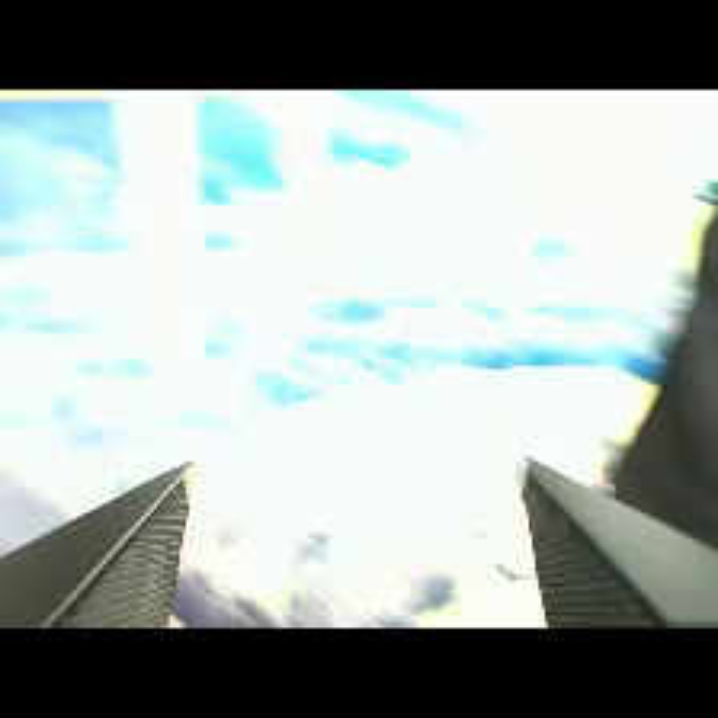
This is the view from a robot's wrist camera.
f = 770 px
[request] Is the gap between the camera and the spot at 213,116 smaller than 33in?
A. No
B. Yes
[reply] B. Yes
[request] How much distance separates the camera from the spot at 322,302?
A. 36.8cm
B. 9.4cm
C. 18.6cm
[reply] A. 36.8cm
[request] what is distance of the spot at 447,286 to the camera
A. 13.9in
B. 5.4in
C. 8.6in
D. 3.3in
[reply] A. 13.9in
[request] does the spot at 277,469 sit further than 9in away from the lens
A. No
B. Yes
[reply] B. Yes
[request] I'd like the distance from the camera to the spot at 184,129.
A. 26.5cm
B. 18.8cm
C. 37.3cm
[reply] C. 37.3cm
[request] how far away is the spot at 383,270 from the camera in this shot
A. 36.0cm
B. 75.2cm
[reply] A. 36.0cm
